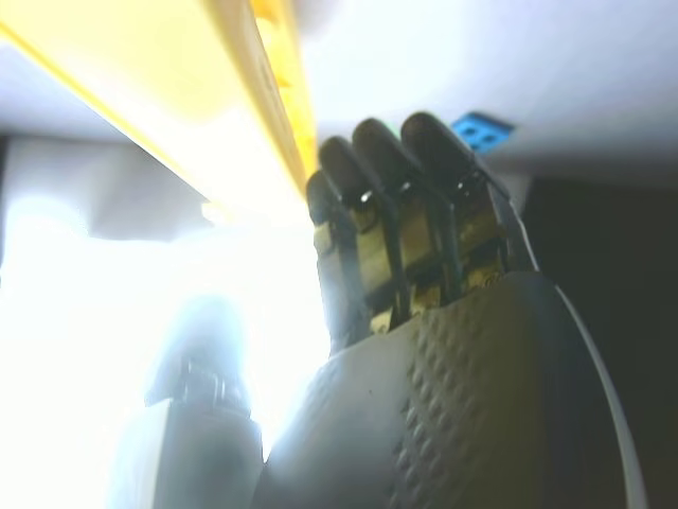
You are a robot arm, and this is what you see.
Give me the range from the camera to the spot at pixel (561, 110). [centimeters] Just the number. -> 25.0
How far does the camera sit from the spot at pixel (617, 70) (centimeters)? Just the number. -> 20.2
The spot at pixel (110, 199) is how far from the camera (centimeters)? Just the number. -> 39.3
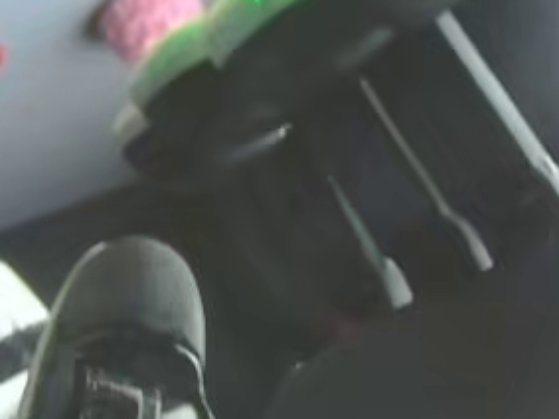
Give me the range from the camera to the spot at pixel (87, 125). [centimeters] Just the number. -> 58.9
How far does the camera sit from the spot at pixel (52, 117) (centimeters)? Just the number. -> 54.2
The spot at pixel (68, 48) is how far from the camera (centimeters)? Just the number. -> 45.9
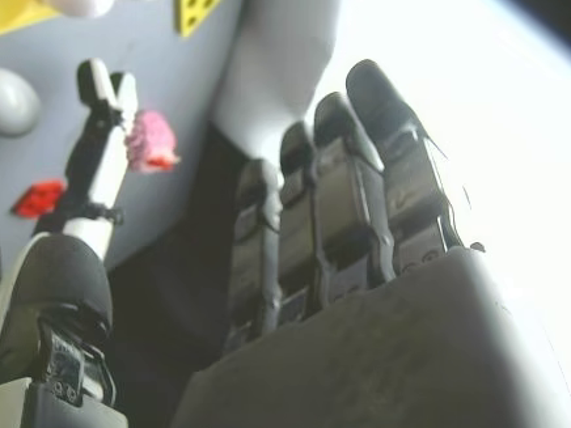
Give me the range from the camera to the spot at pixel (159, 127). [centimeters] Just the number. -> 45.3
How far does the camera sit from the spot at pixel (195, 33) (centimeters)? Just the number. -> 42.1
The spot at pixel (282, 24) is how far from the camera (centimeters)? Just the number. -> 44.1
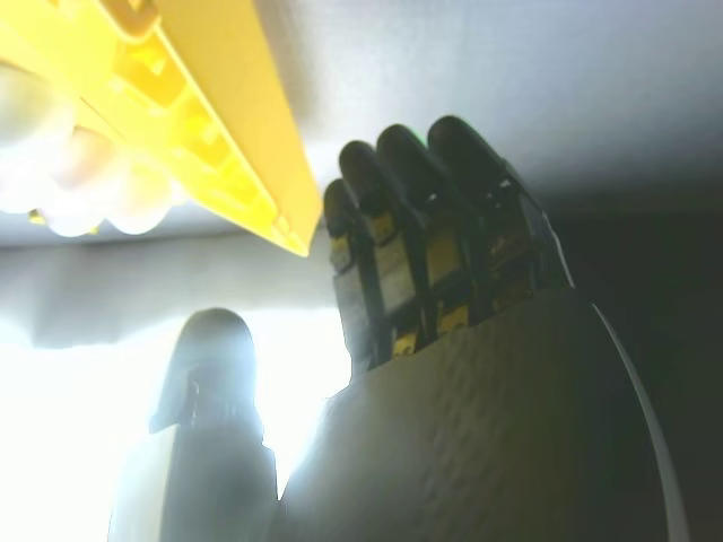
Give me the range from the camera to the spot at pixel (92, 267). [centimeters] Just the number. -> 40.2
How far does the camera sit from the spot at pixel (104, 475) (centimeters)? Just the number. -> 38.1
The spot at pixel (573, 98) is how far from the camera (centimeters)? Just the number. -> 21.4
